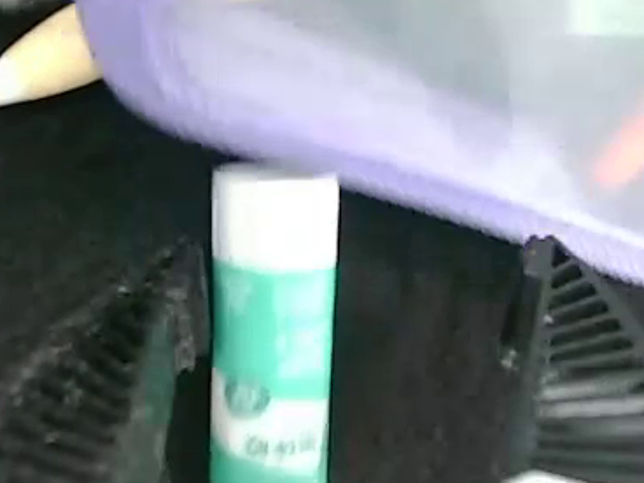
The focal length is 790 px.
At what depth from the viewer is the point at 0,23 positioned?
11.6cm

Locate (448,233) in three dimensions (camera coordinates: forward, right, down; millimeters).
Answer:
(161, 25, -2)

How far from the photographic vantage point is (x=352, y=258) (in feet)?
0.503

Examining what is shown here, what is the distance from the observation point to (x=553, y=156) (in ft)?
0.543

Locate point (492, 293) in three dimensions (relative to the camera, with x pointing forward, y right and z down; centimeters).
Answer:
(16.9, 3.5, 1.0)

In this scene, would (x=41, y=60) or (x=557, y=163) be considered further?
(x=557, y=163)

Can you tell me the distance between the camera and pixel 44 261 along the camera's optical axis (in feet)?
0.417

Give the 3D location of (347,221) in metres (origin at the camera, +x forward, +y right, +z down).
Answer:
(0.151, 0.005, -0.004)

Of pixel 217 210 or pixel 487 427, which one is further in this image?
pixel 487 427

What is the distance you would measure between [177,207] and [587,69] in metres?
0.090

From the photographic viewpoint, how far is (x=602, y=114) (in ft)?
0.554

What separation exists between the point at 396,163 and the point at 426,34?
2.6cm

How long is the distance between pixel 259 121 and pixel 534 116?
6.5cm

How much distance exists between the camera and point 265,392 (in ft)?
0.437

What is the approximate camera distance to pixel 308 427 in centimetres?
13.8

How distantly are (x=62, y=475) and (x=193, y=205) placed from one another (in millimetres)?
55

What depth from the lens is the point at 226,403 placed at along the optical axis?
13.6 centimetres

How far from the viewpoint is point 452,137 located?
0.153 metres

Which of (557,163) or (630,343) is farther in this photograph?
(557,163)

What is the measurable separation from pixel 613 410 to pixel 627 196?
9.2cm

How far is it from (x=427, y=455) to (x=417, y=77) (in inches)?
3.06
